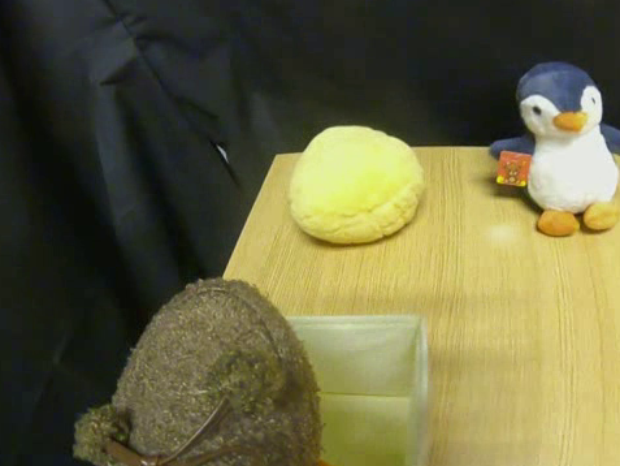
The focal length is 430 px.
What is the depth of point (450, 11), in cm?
47.4
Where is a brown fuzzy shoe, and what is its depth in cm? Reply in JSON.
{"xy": [204, 428], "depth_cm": 11.2}
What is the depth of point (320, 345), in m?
0.304
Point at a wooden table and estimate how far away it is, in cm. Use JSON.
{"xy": [593, 396], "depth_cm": 33.1}
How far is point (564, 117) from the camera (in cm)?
34.0
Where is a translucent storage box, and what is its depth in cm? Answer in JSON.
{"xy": [384, 382], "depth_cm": 35.4}
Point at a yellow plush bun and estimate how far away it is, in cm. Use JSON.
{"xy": [355, 184], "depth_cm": 45.7}
